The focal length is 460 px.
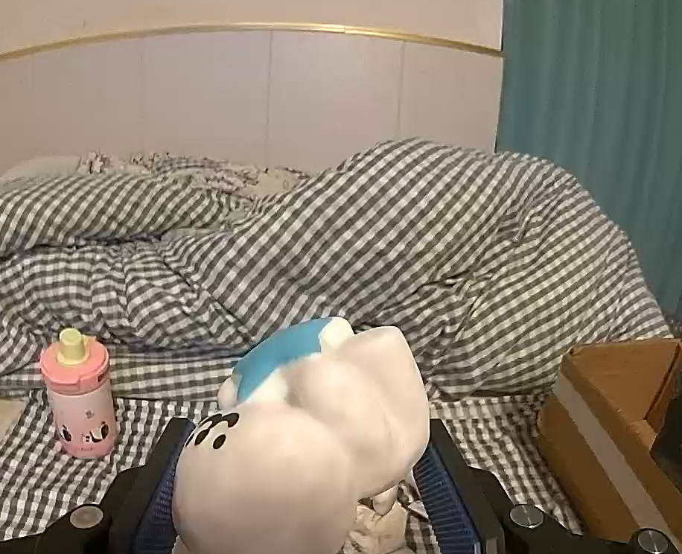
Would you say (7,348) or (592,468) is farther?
(7,348)

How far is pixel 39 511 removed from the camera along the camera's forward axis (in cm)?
36.2

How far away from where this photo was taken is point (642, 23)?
1.291m

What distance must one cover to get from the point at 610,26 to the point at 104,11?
5.606 ft

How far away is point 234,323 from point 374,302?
6.97 inches

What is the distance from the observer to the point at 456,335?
1.900 feet

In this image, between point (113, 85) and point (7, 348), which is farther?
point (113, 85)

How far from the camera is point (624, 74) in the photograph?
137.5 cm

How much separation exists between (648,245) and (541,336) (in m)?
1.588

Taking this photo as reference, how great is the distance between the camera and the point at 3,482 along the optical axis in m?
0.382

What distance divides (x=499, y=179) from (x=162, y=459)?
2.055 ft

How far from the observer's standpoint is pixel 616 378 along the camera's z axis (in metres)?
0.503

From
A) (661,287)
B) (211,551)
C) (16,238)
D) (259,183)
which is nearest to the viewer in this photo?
(211,551)

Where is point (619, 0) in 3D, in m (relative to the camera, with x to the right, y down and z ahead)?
(1.053, -1.045, 1.249)

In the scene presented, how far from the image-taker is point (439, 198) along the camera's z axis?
57.9cm

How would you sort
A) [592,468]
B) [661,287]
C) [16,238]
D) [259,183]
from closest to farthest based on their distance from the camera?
[592,468], [16,238], [259,183], [661,287]

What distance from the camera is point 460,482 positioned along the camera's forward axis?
84 millimetres

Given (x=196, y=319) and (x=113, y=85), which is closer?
(x=196, y=319)

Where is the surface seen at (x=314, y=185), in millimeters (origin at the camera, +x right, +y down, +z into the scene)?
(-31, -112, 555)

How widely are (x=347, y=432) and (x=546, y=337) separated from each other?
1.885 ft

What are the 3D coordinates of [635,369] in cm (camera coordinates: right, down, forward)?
(38.7, 11.1, 50.2)

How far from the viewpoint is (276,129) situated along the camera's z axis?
1.299 metres

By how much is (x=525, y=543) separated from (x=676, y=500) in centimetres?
35.5
